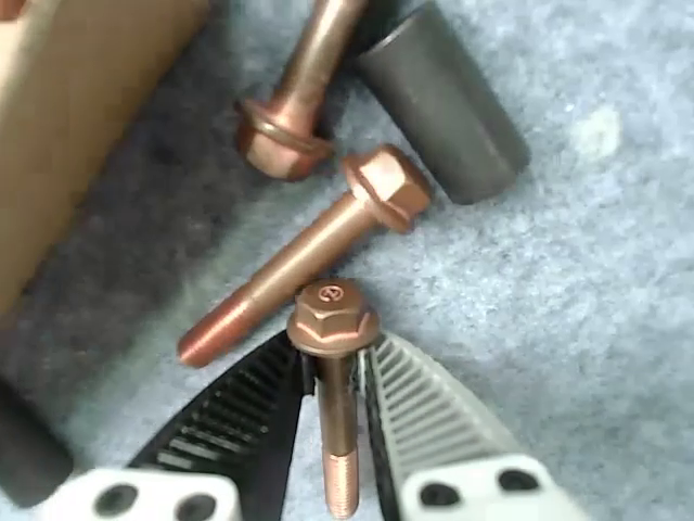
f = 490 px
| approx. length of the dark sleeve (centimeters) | 3.9 |
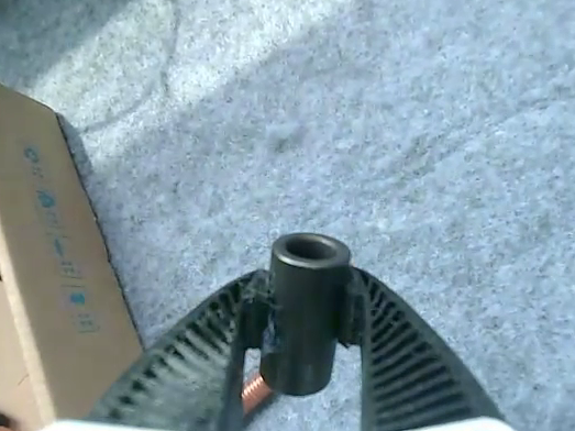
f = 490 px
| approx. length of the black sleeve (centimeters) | 3.7 |
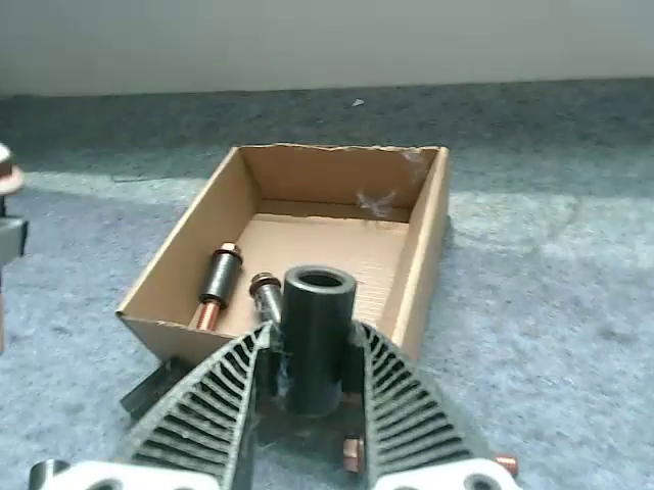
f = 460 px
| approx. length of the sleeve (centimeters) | 3.7 |
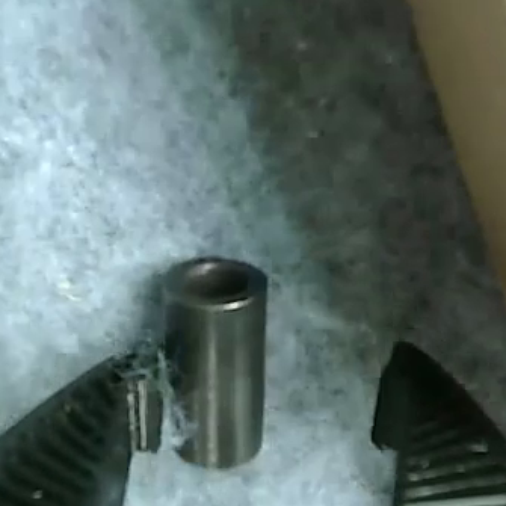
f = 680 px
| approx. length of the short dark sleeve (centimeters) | 3.6 |
